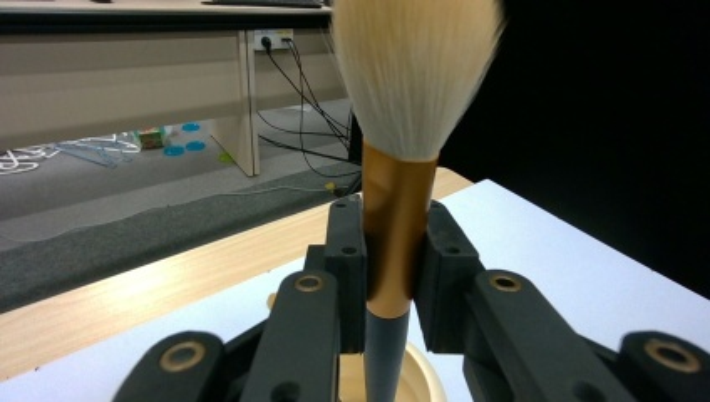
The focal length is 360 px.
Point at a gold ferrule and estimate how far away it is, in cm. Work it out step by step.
Pixel: (397, 180)
Opposite edges: (364, 229), (424, 233)
Apparent size = sqrt((424 - 364)**2 + (233 - 229)**2) = 60 px
True size ~ 1.4 cm
Distance = focal length * true size / apparent size = 360 * 1.4 / 60 = 8.4 cm
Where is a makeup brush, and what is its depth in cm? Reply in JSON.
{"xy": [416, 46], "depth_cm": 6.3}
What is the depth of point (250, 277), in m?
0.403
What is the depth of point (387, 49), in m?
0.065
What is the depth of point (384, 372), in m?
0.119
